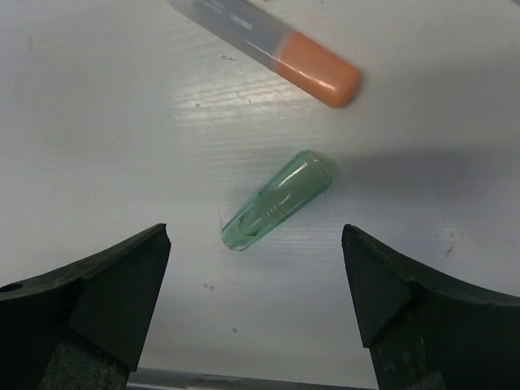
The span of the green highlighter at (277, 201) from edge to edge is 1.0 inches.
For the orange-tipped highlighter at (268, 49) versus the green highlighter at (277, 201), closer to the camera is the orange-tipped highlighter.
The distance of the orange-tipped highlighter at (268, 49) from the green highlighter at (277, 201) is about 3.4 inches.
